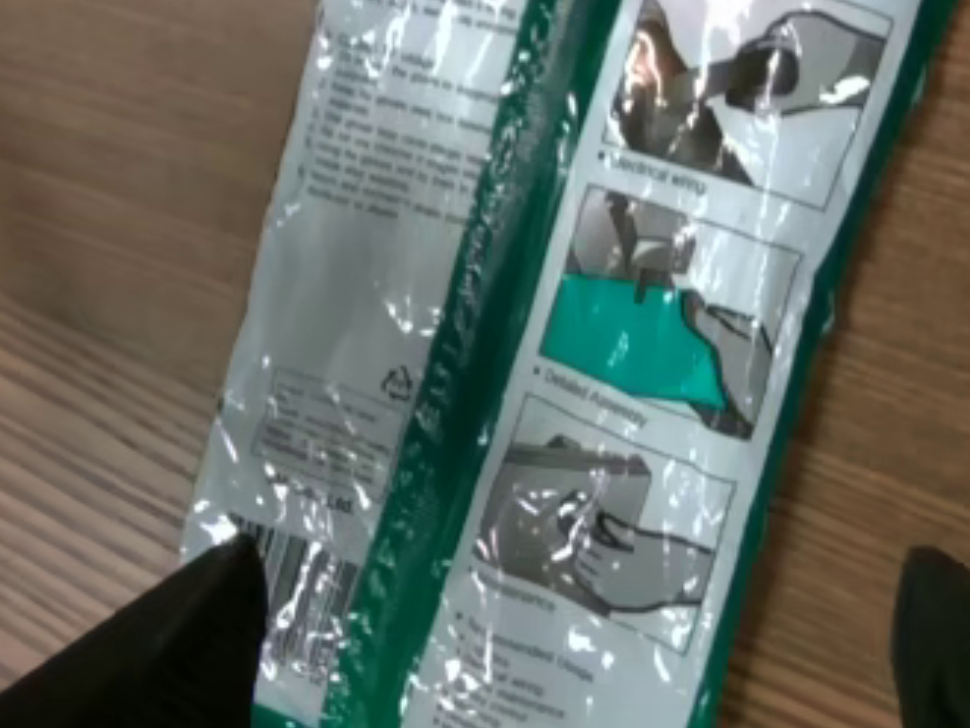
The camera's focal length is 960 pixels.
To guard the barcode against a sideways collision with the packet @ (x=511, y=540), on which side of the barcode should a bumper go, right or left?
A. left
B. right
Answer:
B
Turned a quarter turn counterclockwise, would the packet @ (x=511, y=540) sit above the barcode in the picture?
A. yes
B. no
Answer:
A
